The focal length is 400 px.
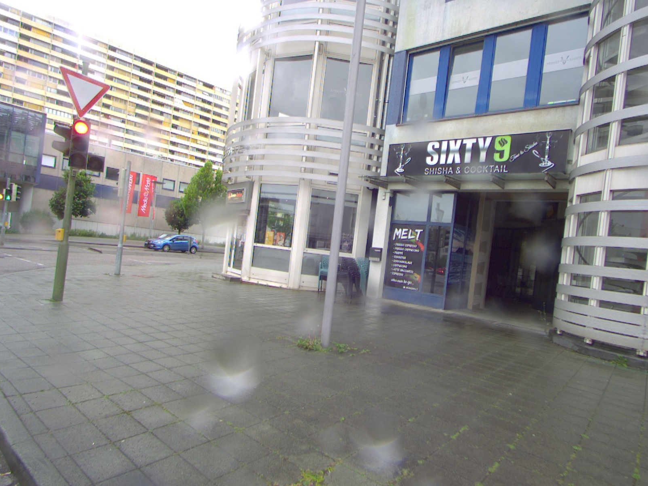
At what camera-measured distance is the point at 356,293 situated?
41.1 ft

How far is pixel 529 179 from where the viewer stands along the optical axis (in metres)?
9.31

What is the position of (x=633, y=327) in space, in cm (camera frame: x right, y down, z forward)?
(483, 128, 622)

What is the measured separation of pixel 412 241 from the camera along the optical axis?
1131 centimetres

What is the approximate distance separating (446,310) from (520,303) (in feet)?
25.5

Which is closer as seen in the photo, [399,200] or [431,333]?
[431,333]

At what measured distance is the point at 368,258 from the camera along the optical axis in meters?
12.9

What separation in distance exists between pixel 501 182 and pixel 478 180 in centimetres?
75

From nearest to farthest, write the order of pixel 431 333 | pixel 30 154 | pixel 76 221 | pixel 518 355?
pixel 518 355, pixel 431 333, pixel 30 154, pixel 76 221

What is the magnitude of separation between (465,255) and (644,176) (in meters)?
5.19

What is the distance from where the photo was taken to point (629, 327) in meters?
6.27

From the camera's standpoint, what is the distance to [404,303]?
11.2 metres

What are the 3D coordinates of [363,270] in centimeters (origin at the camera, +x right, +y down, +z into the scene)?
(117, 79, 1175)

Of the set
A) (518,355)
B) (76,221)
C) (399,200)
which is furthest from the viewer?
(76,221)

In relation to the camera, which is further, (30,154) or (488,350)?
(30,154)

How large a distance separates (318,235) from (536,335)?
659 cm

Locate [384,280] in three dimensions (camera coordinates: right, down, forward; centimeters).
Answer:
(180, 106, 1176)

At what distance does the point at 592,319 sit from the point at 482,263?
5405 mm

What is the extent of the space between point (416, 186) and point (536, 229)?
8720 mm

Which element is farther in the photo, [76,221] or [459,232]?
[76,221]

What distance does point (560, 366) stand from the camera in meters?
5.79

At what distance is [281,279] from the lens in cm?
1267

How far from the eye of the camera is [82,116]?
23.3 feet
